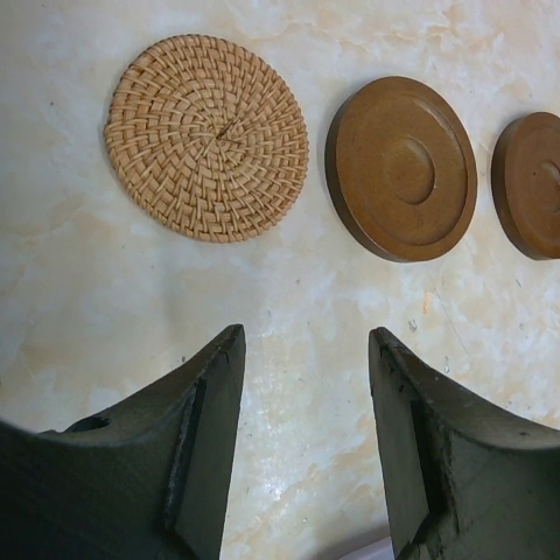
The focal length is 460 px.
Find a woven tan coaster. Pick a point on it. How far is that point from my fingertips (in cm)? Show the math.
Where the fingertips would meet: pixel (307, 339), depth ≈ 14.9 cm
Woven tan coaster: pixel (207, 137), depth ≈ 21.3 cm
Ahead = object depth − fingertip depth = 21.3 − 14.9 = 6.4 cm
Right of the fingertips ≈ -4.7 cm
Down from the fingertips ≈ -8.6 cm
Distance = √(ahead² + right² + down²) = √(6.4² + (-4.7)² + (-8.6)²) = 11.7 cm
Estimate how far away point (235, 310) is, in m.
0.221
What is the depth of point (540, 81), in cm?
35.0
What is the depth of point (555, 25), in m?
0.363
